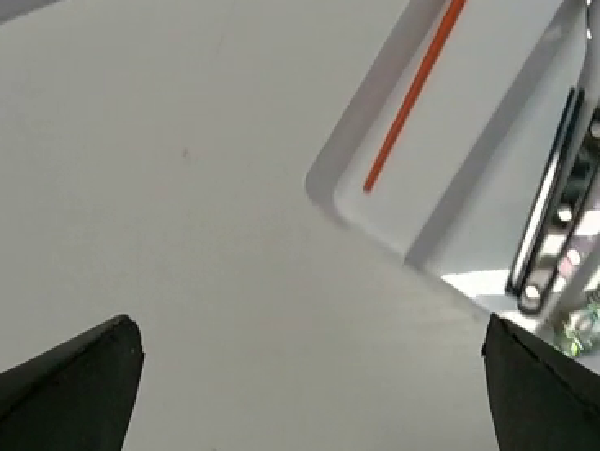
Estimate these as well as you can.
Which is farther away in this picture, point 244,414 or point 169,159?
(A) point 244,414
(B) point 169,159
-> (B) point 169,159
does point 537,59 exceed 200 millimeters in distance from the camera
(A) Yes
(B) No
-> (A) Yes
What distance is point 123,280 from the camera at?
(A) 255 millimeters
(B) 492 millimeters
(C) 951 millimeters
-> (B) 492 millimeters
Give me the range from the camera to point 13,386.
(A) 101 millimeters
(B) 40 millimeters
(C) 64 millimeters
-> (A) 101 millimeters
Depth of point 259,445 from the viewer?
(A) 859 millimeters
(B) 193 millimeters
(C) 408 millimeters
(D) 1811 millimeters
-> (C) 408 millimeters
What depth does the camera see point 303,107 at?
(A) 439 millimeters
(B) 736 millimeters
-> (A) 439 millimeters
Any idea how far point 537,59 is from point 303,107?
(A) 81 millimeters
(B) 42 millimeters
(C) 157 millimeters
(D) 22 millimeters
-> (C) 157 millimeters
